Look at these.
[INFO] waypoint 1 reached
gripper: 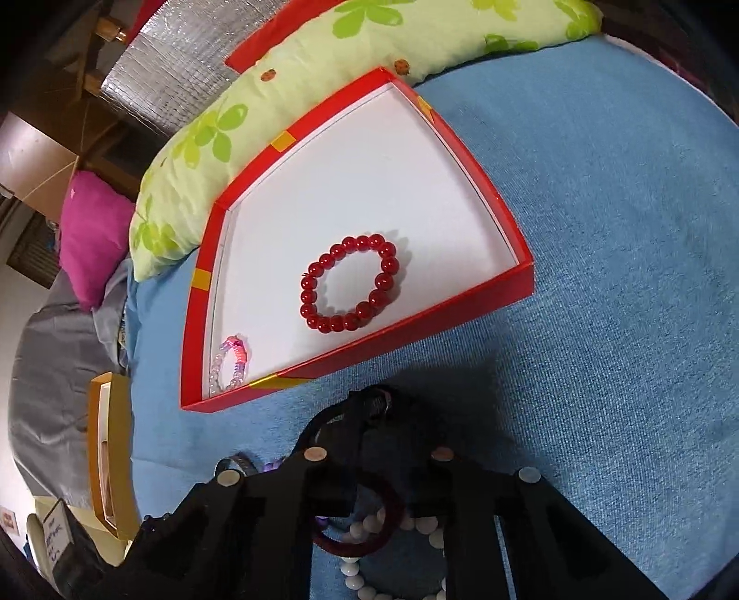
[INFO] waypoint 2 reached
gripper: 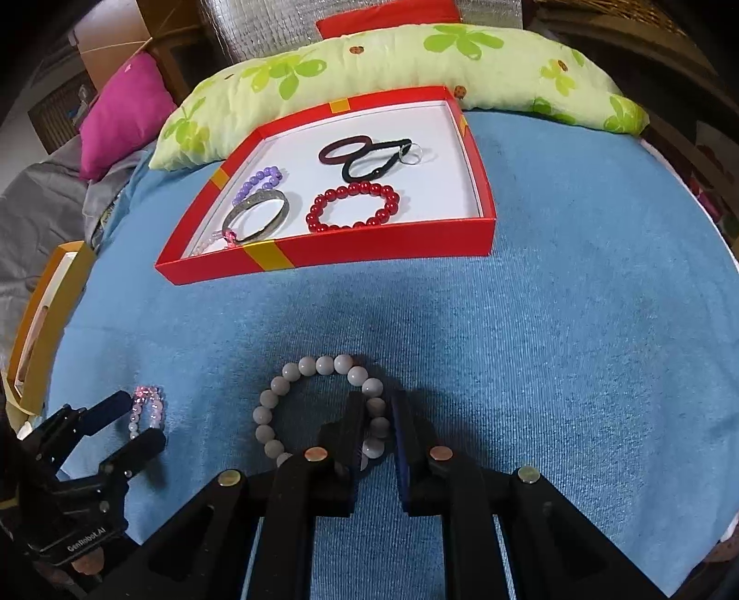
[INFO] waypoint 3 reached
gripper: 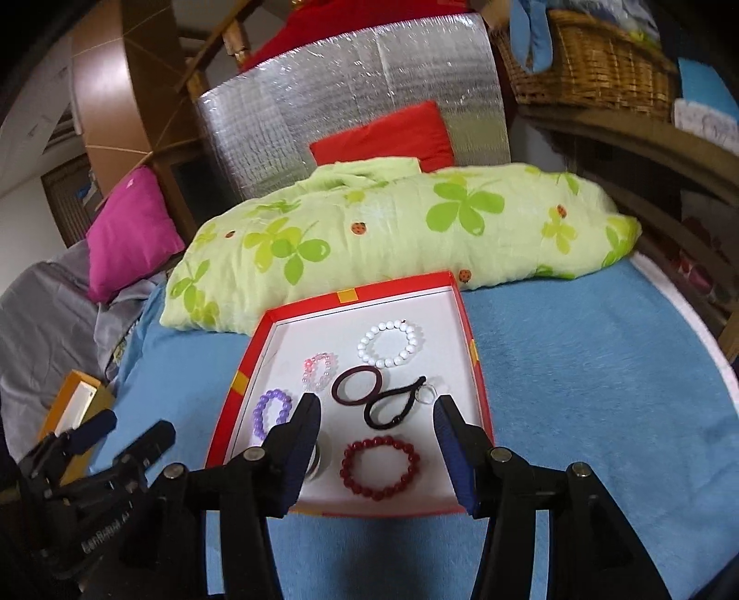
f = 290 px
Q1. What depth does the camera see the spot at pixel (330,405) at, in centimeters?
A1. That's 27.6cm.

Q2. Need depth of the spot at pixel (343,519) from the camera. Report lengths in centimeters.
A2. I'd estimate 19.1cm.

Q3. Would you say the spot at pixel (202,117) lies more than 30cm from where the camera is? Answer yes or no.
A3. Yes.

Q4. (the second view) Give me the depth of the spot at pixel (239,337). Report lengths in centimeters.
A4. It's roughly 16.4cm from the lens.

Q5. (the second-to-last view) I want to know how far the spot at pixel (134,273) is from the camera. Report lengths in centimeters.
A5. Approximately 25.7cm.

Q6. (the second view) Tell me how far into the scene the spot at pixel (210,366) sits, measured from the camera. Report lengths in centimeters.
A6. I'd estimate 15.9cm.

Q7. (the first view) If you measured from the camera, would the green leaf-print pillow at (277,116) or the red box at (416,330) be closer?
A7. It's the red box.

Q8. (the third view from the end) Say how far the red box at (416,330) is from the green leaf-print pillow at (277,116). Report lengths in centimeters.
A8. Roughly 28.4cm.

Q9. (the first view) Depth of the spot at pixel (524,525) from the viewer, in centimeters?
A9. Roughly 4.9cm from the viewpoint.

